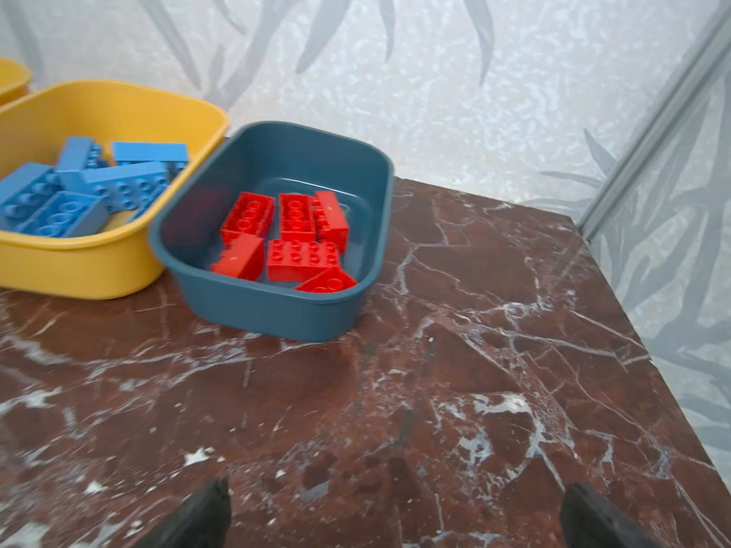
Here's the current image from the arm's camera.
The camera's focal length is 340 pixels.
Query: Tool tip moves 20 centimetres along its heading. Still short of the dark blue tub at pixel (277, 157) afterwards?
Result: Yes
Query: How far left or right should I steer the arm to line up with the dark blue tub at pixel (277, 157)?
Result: That's 126 millimetres to the left.
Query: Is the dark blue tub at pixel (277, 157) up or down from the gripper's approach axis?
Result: You'd move up.
